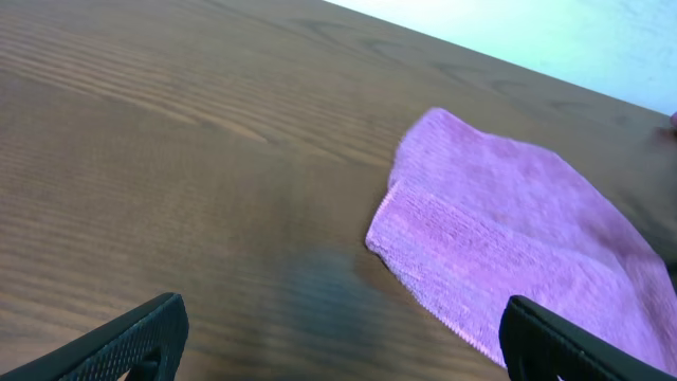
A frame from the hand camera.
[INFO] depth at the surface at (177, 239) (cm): 22.7
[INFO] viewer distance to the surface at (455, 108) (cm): 44.2
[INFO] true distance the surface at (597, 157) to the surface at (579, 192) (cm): 12.4
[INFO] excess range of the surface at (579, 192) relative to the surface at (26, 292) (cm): 20.9
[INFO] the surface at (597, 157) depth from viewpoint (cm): 47.3
